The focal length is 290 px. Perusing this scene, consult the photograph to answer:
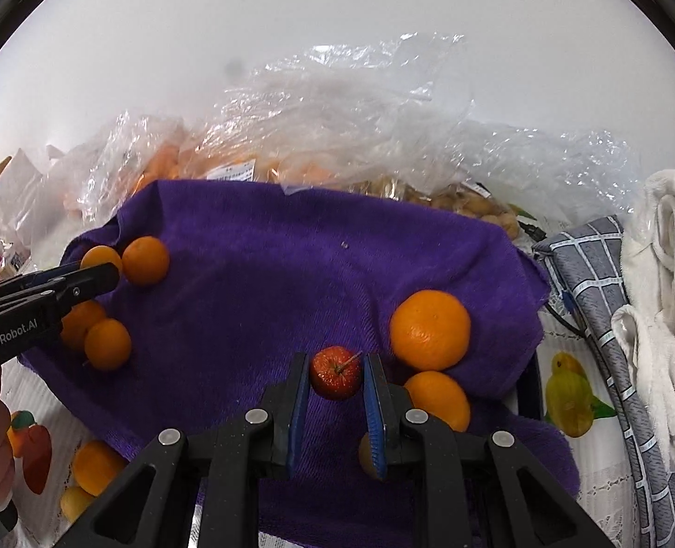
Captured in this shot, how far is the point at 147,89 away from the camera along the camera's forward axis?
270 millimetres

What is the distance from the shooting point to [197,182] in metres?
0.23

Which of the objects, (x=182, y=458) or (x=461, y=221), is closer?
(x=182, y=458)

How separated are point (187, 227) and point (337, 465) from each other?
0.22m

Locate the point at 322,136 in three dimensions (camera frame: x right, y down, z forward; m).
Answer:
(-0.013, -0.122, 0.235)

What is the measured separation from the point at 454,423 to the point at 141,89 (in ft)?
1.60

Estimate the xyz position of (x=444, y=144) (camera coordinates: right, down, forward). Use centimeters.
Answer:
(7.8, -9.6, 18.5)

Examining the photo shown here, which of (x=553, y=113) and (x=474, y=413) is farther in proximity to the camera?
(x=553, y=113)

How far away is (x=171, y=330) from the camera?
15.5 cm

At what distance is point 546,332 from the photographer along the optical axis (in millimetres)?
165

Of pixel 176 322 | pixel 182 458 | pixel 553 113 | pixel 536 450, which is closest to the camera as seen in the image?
pixel 182 458

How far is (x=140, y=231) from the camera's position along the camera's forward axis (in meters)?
0.21

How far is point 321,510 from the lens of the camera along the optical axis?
9.1 cm

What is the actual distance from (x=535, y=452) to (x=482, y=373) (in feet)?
0.17

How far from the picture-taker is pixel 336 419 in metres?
0.12

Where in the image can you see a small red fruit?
[335,372]

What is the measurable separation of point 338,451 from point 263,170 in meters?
0.22

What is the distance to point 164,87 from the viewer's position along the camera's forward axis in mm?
268
